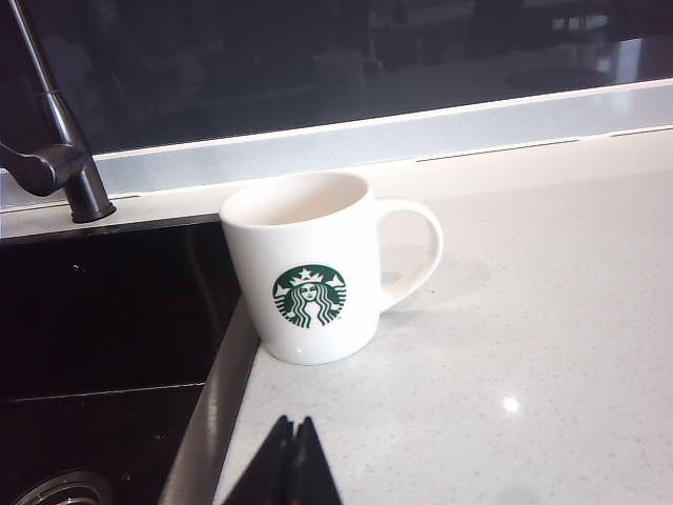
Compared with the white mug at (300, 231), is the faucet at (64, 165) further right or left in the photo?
Left
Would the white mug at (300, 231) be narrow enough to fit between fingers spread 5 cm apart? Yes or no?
No
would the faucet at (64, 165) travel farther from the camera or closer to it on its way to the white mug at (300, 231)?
Closer
